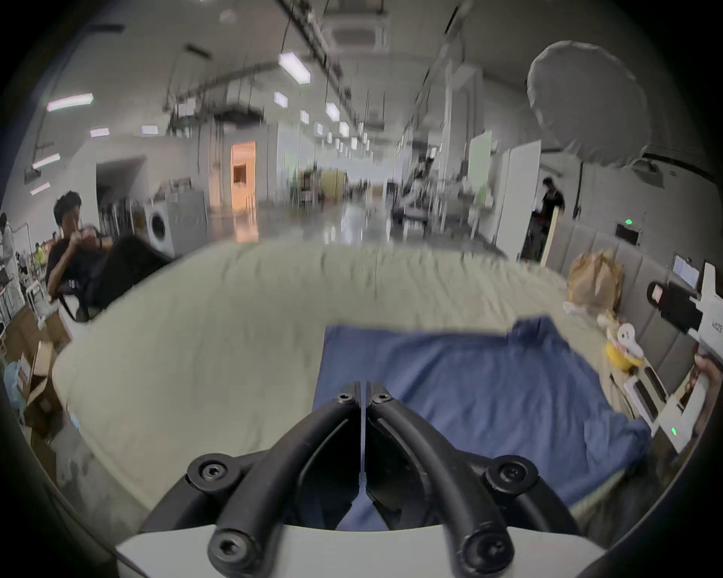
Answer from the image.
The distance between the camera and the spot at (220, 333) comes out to 0.39 metres.
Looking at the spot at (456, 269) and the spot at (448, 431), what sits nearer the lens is the spot at (448, 431).
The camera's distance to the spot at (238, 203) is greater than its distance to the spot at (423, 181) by 2.38 metres.
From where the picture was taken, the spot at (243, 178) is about 5.71 metres away.
